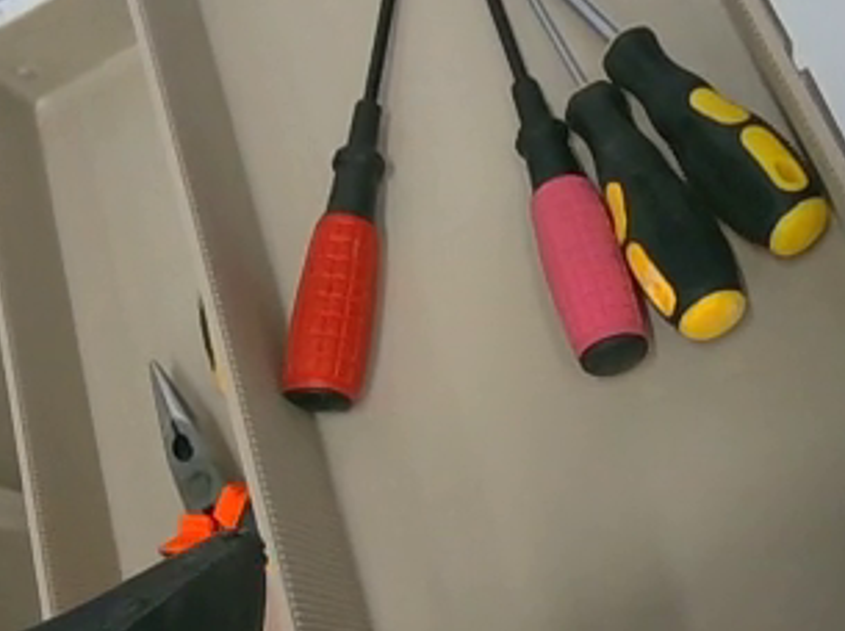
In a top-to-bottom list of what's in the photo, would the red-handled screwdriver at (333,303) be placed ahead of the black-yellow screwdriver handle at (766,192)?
No.

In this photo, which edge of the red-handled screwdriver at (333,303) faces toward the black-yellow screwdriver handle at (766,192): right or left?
Right.

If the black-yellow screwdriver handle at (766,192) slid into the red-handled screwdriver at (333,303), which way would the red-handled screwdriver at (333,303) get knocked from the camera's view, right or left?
Left.

